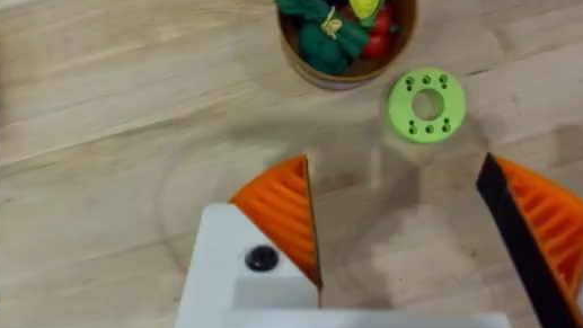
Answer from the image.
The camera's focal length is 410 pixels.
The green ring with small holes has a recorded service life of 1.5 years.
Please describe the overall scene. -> The photo looks down on a light wooden surface, with the gripper's orange ridged fingers and a white part in the foreground. Near the top is a round brown container holding dark green, red and yellow items. A bright green ring with small holes lies beside it.
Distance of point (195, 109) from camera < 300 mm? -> nope
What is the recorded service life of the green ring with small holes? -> The recorded service life of the green ring is 1.5 years.
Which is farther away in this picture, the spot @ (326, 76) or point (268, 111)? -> point (268, 111)
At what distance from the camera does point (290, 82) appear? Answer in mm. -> 501 mm
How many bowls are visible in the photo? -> One bowl.
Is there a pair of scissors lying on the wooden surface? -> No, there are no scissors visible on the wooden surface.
